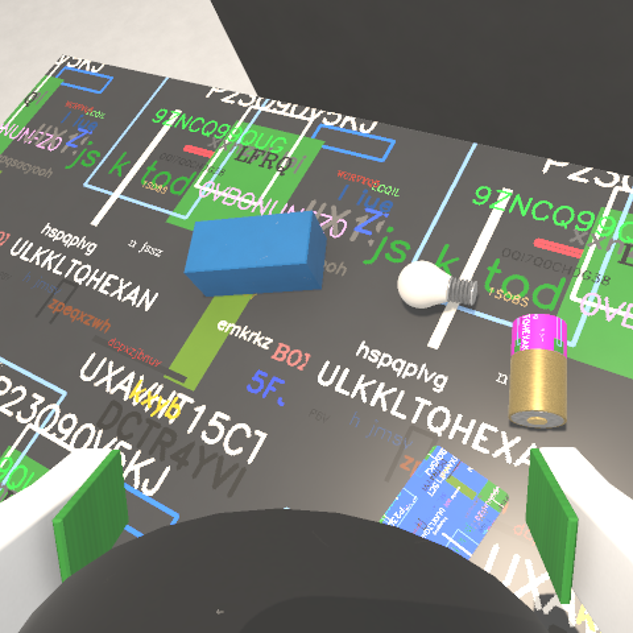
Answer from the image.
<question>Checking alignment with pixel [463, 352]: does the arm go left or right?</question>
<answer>Right, I think.</answer>
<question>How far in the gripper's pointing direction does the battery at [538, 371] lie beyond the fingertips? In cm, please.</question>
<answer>Something like 20.4 centimeters.</answer>
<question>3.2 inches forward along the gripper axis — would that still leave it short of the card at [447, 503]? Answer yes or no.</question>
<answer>yes</answer>
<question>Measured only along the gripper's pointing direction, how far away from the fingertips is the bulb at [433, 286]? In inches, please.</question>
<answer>Around 10.4 inches forward.</answer>
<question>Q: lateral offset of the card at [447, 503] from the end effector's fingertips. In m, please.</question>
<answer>Looks like 0.056 meters right.</answer>
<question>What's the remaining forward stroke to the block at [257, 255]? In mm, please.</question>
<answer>Still 300 millimeters.</answer>
